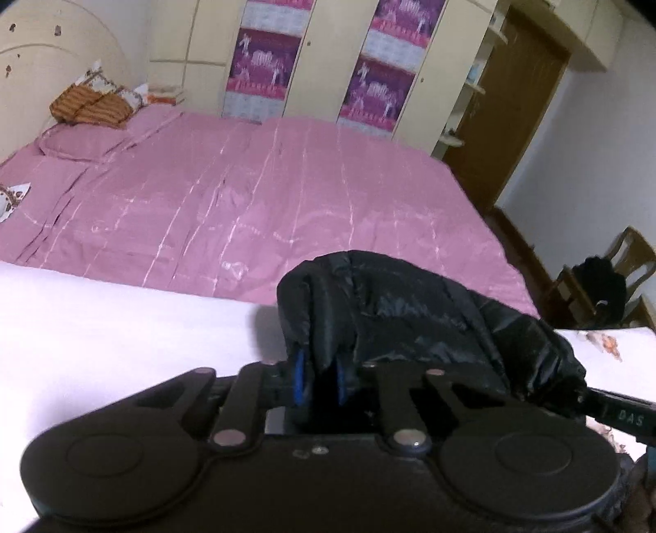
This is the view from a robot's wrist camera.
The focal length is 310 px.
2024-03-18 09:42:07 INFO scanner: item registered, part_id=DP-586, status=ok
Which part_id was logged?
DP-586
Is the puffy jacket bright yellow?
No, it's black.
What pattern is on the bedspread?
It has thin, pale stripes running across it.
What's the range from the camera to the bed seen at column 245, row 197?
I'd say 79.1 cm.
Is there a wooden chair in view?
Yes, on the right.
